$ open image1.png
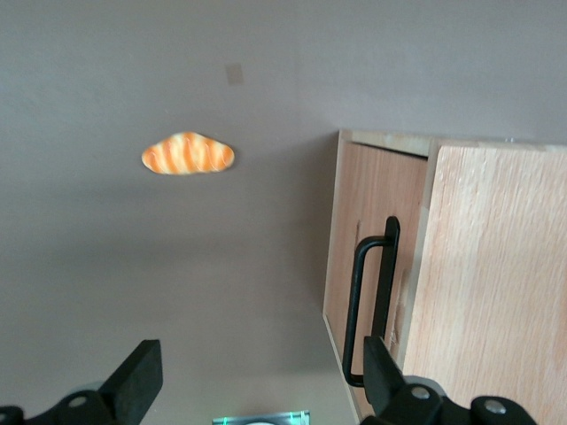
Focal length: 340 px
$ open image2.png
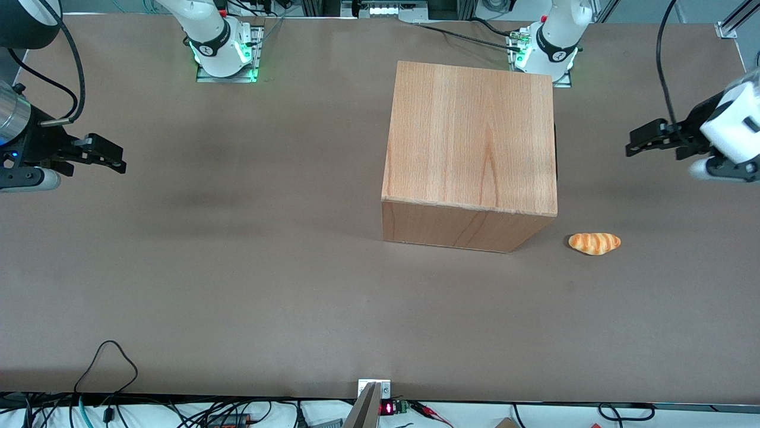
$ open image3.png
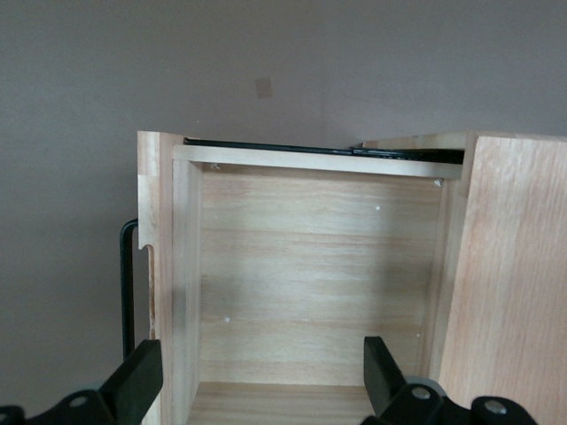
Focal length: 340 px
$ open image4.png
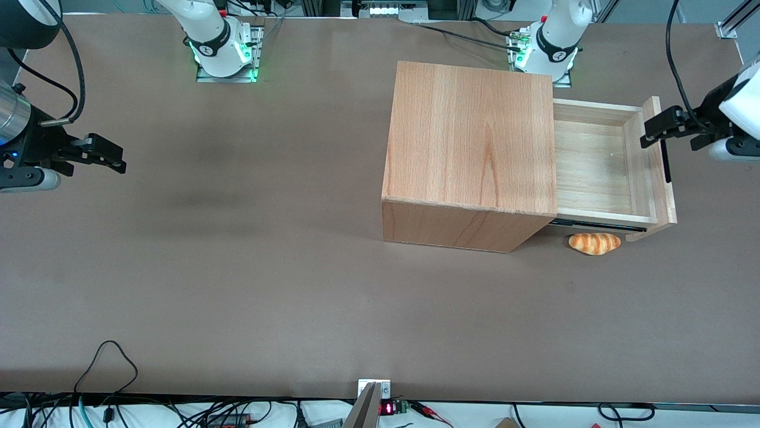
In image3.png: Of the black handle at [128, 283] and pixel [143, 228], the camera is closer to pixel [143, 228].
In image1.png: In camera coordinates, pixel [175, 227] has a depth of 577mm.
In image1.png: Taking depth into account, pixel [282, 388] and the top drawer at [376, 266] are 422mm apart.
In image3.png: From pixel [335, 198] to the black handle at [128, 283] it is 225mm.
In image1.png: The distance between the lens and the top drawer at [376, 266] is 380mm.
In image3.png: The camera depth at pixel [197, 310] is 369mm.
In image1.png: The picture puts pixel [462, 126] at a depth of 570mm.
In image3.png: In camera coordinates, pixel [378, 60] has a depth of 551mm.
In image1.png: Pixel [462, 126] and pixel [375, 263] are 340mm apart.
